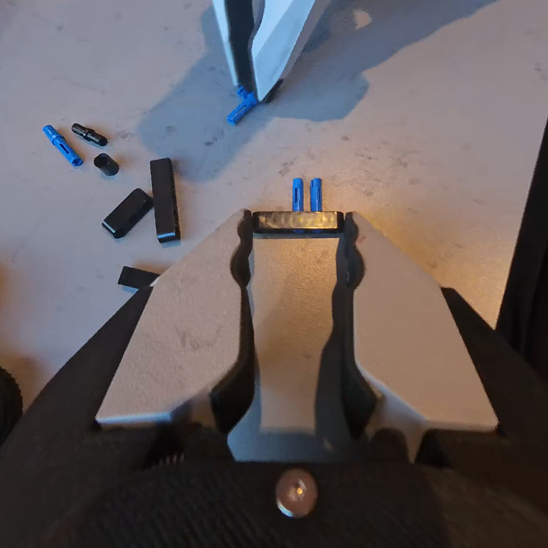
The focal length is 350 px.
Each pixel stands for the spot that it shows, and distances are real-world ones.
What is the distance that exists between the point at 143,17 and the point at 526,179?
20.7 centimetres

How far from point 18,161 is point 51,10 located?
0.286ft

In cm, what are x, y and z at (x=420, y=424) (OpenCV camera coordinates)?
(2.7, 2.6, 6.3)

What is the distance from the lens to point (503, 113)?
0.152m

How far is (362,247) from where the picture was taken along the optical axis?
0.106 m

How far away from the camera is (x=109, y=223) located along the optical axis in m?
0.154

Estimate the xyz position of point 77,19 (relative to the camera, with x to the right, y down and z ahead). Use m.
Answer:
(-0.102, -0.135, 0.182)

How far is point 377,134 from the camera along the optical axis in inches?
6.17

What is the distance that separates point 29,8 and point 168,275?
0.634 ft

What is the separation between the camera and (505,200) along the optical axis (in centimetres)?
14.6

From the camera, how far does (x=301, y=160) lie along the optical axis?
15.8cm

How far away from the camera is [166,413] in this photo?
0.068 meters

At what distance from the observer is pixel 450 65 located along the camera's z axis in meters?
0.159

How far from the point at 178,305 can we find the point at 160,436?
32mm

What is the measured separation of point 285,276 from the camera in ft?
0.493

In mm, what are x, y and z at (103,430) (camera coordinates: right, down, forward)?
(-29, 27, 67)

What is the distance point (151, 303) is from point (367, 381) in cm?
5.5

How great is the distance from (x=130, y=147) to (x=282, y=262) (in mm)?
92
